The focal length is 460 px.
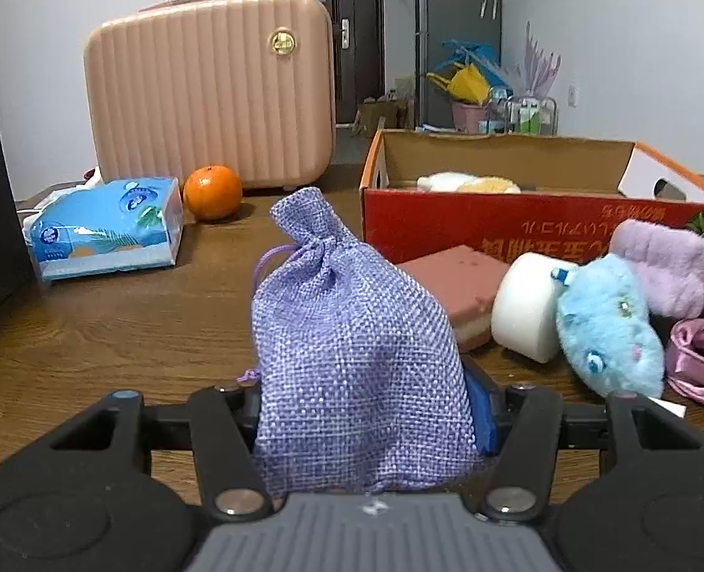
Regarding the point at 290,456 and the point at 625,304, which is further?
the point at 625,304

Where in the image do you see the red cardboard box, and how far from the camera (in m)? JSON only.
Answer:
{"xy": [540, 222], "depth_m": 0.315}

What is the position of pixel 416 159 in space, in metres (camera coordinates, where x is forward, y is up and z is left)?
(0.523, 0.146, -0.074)

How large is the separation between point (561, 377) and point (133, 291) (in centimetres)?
31.8

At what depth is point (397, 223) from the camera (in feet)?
1.078

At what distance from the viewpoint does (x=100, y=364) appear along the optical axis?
0.271 meters

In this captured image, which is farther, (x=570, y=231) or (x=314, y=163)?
(x=314, y=163)

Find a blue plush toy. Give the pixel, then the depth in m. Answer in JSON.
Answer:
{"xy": [609, 326], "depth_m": 0.197}

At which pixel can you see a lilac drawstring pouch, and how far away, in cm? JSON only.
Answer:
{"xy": [354, 352], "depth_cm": 11.5}

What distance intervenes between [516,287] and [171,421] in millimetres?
191

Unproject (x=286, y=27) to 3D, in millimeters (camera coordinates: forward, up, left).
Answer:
(433, 270, 72)

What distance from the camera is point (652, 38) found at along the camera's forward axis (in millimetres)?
1024

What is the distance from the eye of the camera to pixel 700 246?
0.701 feet

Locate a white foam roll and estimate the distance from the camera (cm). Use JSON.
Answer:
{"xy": [529, 305], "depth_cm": 23.0}

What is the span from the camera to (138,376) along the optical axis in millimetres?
261

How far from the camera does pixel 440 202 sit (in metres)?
0.316

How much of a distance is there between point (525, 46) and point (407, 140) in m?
2.186

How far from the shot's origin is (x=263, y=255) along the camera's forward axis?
38.9 centimetres

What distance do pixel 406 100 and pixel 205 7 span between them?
3.918 m

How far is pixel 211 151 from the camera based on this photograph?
50.3cm

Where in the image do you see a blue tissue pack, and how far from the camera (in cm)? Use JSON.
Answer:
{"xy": [107, 227], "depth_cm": 35.3}

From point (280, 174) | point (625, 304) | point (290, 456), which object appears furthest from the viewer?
point (280, 174)

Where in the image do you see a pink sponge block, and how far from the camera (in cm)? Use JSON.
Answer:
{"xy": [457, 284], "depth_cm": 27.8}
